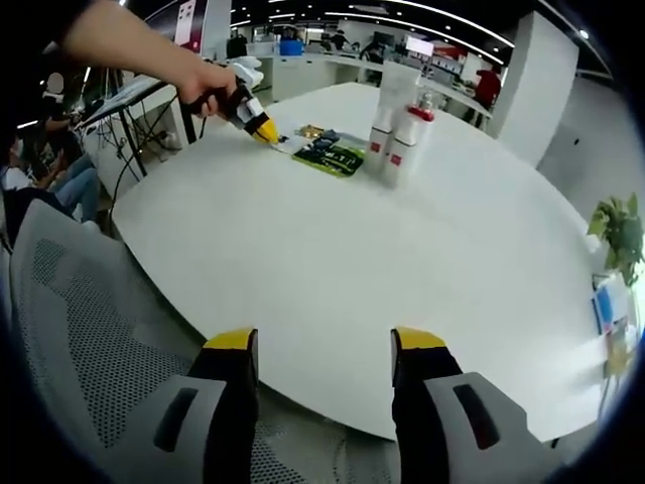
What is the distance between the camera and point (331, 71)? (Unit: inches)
86.9 in
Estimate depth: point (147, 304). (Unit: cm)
17.4 cm
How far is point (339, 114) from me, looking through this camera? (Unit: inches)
20.4 in
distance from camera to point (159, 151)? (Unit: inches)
63.2 in
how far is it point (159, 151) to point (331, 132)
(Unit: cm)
221.1 cm
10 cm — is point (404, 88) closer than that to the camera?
no
